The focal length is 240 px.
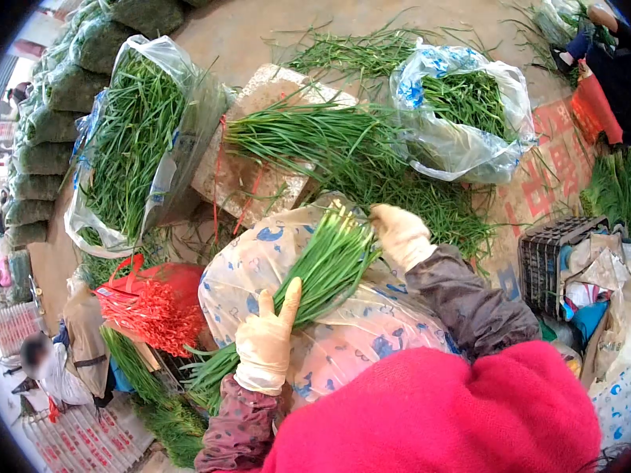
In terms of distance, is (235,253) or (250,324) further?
(235,253)

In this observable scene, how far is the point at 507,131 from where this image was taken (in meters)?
0.543

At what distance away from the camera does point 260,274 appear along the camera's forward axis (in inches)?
16.59

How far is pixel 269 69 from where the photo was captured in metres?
0.573

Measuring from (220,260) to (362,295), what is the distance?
280 mm

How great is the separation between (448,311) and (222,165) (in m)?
0.631

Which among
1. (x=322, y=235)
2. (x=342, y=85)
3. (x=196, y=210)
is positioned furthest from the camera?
(x=196, y=210)

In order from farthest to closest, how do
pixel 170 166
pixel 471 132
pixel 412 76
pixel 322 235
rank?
pixel 412 76
pixel 471 132
pixel 170 166
pixel 322 235

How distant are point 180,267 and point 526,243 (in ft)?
4.852

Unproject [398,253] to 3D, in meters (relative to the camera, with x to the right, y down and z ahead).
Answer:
(0.132, 0.027, 0.368)

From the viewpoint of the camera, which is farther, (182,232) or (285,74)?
(182,232)

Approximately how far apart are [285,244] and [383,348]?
0.246 m

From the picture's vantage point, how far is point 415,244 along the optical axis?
349 mm

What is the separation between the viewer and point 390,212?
0.375 metres

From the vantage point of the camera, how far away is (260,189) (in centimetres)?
60.0

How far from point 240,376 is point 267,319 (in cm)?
9.2

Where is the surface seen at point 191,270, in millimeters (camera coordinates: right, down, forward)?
(-530, 141, 931)

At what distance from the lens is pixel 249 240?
44.4 cm

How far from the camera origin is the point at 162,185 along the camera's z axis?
45.4cm

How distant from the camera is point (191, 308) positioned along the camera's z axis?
61.0 centimetres

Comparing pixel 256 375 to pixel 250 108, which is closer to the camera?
pixel 256 375

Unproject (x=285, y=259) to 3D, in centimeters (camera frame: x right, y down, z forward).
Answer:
(-5.2, 4.1, 41.7)

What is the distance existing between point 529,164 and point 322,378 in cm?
114.9
